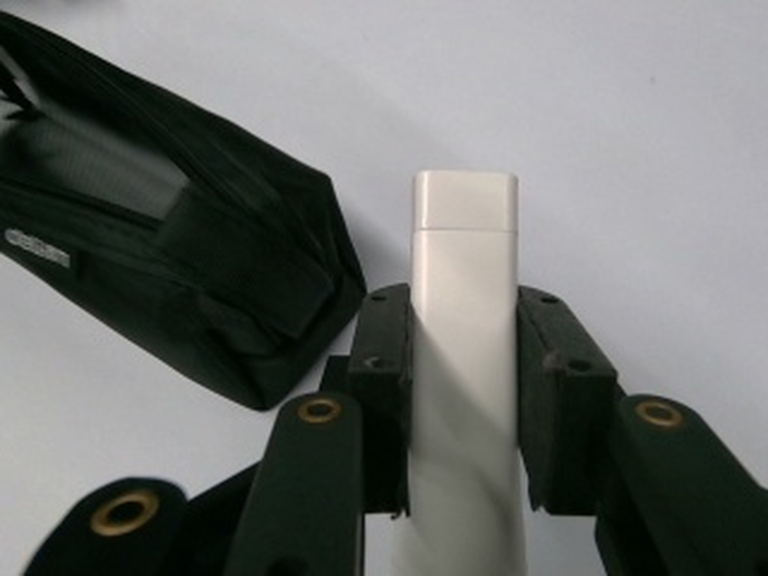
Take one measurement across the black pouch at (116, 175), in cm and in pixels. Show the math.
Real size: about 5.6 cm
Edges: (56, 287), (163, 91)
Size in pixels = sqrt((163 - 56)^2 + (287 - 91)^2) = 223 px
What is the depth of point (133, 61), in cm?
25.5
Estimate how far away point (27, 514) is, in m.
0.16
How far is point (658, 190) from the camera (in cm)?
19.0
